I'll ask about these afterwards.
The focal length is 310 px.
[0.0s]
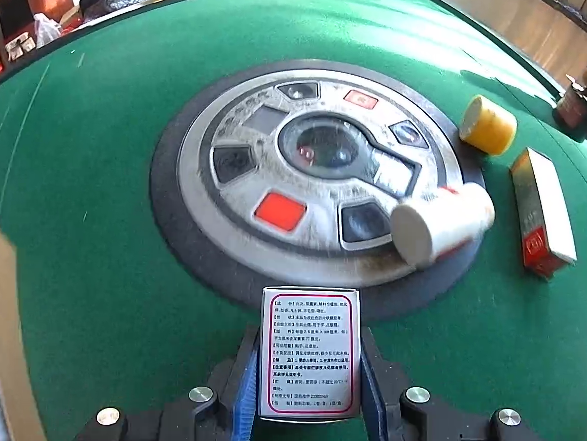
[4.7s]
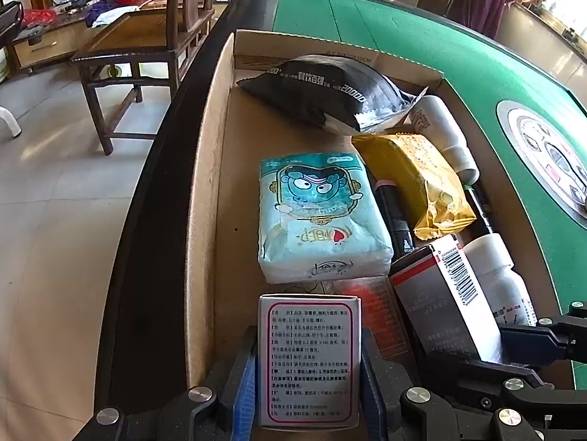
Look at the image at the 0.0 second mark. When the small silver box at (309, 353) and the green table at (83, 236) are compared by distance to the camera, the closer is the small silver box.
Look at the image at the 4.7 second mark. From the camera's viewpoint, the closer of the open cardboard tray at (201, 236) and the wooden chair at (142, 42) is the open cardboard tray.
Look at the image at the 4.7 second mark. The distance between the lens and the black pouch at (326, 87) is 162 millimeters.
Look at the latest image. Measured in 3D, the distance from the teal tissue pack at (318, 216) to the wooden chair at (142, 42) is 1040 millimeters.
